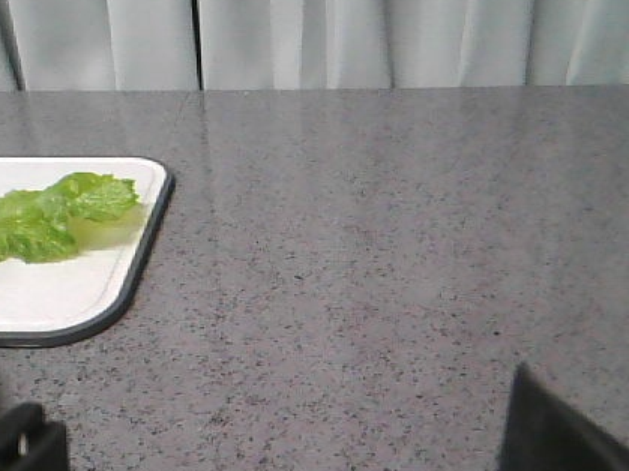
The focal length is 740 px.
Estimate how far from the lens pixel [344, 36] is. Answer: Roughly 76 centimeters.
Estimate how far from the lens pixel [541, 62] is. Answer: Roughly 79 centimeters.
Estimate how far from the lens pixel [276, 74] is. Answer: Roughly 79 centimeters.
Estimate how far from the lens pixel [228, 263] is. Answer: Roughly 49 centimeters.
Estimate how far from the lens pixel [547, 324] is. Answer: Roughly 44 centimeters.
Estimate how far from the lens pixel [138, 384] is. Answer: Roughly 39 centimeters.
